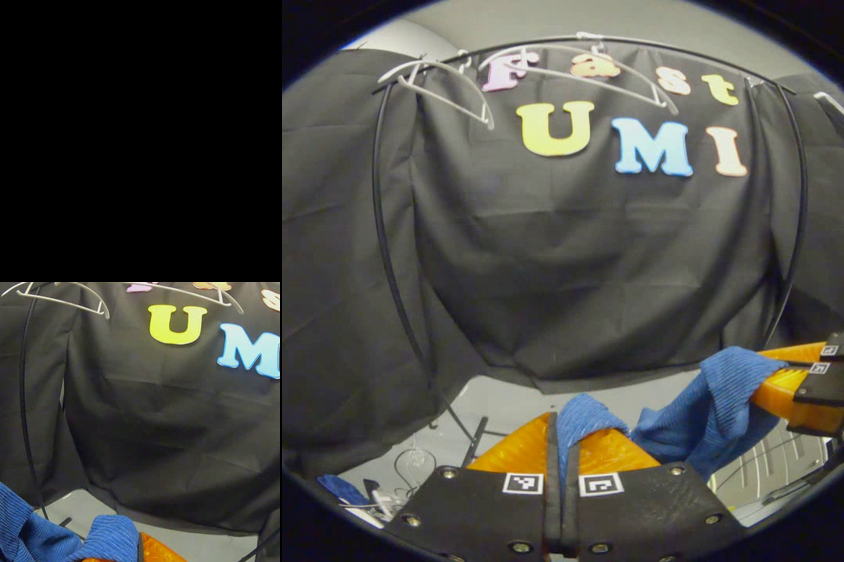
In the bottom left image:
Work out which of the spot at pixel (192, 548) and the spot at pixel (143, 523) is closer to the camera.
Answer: The spot at pixel (192, 548) is closer to the camera.
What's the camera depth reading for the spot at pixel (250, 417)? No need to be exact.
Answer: The camera is 81 centimeters from the spot at pixel (250, 417).
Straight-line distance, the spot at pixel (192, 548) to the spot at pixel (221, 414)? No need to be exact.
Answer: About 82 centimeters.
